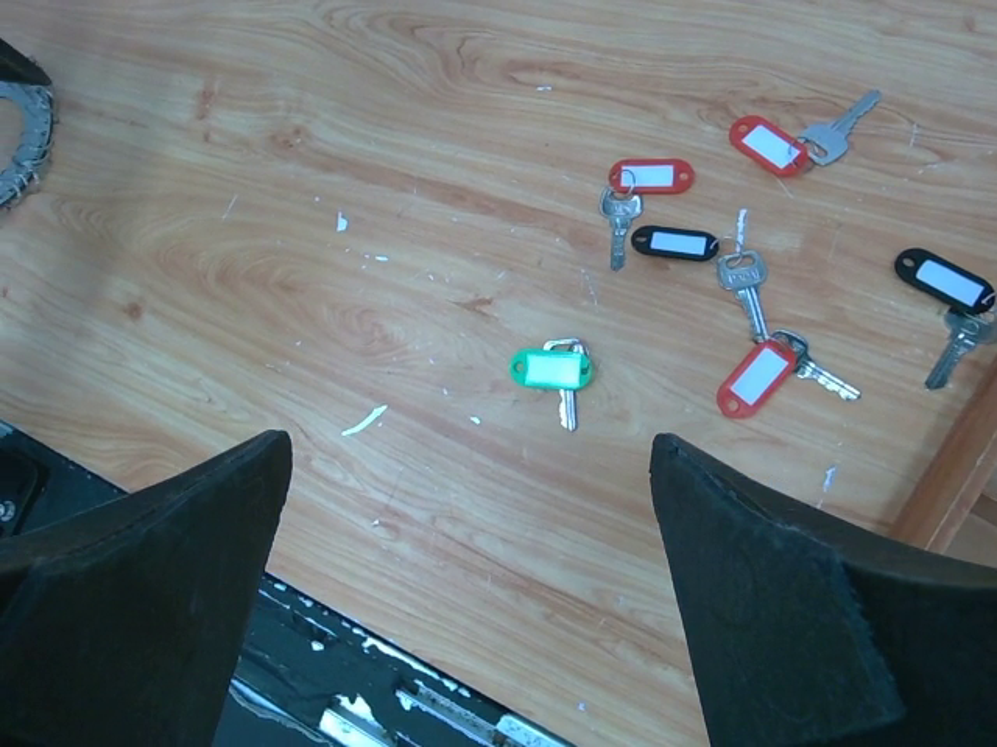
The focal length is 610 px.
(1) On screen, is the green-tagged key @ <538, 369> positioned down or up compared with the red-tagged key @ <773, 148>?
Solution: Down
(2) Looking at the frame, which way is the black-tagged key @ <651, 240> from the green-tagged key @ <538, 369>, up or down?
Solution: Up
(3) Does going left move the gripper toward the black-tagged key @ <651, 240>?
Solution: No
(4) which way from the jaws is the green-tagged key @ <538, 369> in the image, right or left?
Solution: Right
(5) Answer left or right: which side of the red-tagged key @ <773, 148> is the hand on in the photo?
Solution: Left
